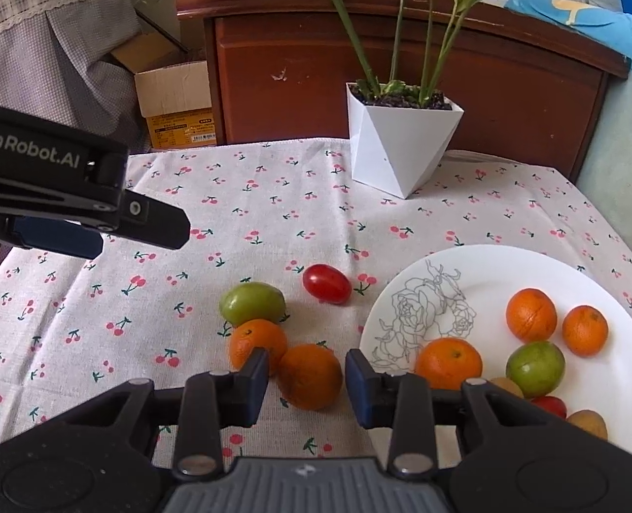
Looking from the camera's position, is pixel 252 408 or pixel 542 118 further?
pixel 542 118

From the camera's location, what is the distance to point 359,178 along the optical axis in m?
0.332

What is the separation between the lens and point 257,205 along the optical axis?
0.980 ft

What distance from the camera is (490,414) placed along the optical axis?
2.69 inches

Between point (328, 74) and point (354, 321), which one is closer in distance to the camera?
point (354, 321)

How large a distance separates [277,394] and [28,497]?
0.144 meters

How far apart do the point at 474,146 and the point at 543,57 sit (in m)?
0.135

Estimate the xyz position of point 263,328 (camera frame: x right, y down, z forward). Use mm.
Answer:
(-26, 35, 175)

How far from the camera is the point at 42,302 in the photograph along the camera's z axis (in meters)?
0.204

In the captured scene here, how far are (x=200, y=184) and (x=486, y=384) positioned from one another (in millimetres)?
298

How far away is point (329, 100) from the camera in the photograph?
1.140 ft

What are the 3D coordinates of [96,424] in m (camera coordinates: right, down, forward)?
(-0.049, 0.037, 0.065)

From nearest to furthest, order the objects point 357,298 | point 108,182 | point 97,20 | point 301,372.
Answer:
point 108,182, point 301,372, point 357,298, point 97,20

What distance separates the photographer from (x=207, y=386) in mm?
84

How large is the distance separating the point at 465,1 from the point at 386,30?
0.092 metres

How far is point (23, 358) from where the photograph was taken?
170 millimetres

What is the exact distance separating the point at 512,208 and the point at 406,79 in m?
0.161

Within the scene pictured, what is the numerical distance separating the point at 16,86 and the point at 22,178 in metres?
0.458

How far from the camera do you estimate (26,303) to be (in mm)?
202

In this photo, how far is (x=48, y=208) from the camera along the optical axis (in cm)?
9.5

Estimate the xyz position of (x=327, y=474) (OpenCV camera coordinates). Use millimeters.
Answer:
(2, 36, 53)

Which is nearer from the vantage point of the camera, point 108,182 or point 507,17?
point 108,182

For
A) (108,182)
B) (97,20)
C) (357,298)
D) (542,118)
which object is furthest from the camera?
(97,20)
